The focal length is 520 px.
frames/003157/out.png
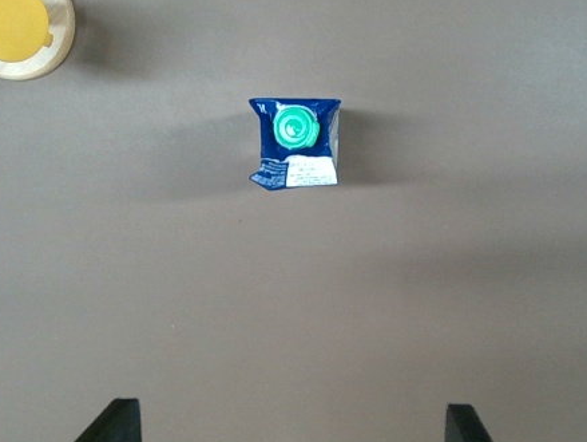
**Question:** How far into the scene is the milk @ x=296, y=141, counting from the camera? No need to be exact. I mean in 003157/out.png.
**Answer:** Approximately 390 millimeters

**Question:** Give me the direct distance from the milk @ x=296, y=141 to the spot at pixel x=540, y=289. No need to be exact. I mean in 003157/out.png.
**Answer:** Approximately 390 millimeters

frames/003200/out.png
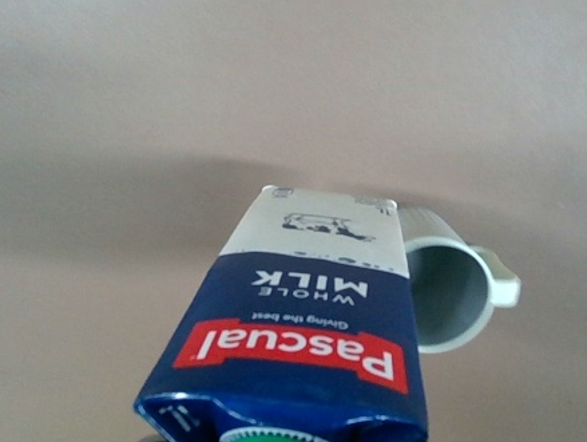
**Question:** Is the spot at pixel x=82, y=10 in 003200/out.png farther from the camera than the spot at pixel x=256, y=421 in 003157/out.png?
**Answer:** No

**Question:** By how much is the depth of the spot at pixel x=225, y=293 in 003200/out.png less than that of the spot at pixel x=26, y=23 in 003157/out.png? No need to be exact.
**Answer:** 305 millimeters

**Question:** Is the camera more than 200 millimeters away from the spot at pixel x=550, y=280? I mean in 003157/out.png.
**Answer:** Yes

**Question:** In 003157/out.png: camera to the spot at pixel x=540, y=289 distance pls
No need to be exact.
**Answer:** Approximately 602 millimeters

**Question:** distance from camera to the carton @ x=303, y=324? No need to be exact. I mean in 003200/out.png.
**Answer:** Approximately 129 millimeters

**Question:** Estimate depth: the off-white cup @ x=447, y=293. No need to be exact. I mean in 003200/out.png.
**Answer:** Approximately 378 millimeters

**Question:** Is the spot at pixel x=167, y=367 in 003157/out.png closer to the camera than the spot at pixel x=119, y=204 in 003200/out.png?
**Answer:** No

